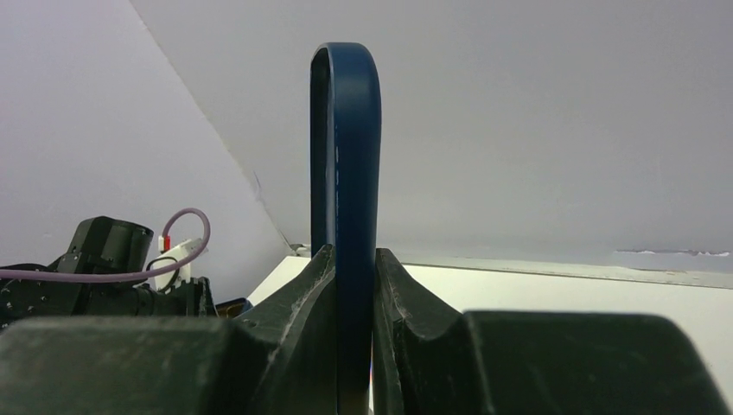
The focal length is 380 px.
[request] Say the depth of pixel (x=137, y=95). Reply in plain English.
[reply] Estimated at 637 millimetres.
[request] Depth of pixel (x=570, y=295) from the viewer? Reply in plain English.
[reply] Close to 428 millimetres.
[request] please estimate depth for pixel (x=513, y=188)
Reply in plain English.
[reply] The camera is 467 millimetres from pixel (x=513, y=188).
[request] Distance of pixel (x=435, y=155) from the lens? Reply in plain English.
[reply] Looks like 498 millimetres.
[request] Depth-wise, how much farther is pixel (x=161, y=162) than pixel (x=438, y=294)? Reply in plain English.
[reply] Estimated 147 millimetres.
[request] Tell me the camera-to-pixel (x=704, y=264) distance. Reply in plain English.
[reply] Somewhere near 389 millimetres.
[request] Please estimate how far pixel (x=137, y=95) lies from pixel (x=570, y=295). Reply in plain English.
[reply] Somewhere around 721 millimetres.
